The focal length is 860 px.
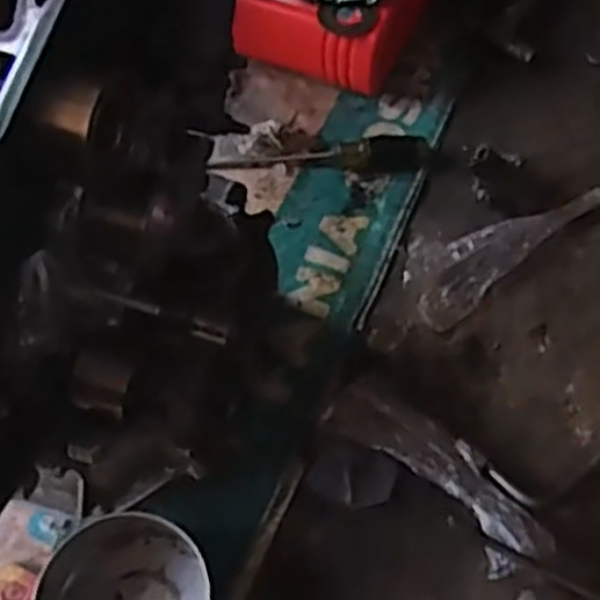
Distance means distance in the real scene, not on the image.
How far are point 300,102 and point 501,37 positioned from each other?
0.257 meters

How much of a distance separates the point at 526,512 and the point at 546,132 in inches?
17.83

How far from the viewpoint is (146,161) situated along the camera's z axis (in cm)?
57.9

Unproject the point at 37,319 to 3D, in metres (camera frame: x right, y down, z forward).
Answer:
(-0.151, 0.011, 0.503)

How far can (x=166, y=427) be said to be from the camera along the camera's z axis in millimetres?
722

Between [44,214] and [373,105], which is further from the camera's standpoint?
[373,105]

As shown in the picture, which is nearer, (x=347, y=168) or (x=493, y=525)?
(x=493, y=525)

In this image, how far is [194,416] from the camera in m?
0.736

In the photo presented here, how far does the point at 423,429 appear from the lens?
0.821 meters

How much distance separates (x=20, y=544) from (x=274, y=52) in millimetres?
607

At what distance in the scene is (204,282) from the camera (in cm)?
73.0

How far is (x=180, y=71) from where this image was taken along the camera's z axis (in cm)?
55.6

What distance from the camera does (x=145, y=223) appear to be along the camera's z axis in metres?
0.494

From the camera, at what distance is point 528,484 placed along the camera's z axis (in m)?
0.818

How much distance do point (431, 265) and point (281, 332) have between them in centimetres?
17.4

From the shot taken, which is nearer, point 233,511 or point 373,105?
point 233,511

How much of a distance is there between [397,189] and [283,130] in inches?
5.82

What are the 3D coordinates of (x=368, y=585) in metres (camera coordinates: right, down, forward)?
(0.062, 0.258, 0.769)

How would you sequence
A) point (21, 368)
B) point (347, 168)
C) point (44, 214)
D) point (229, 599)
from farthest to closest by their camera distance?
point (347, 168), point (229, 599), point (21, 368), point (44, 214)

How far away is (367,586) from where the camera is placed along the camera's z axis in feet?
2.522

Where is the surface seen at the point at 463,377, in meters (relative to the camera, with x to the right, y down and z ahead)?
(0.167, 0.079, 0.862)

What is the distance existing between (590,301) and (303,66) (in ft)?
1.400

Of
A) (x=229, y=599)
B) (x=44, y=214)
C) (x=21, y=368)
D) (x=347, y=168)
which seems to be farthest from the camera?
(x=347, y=168)
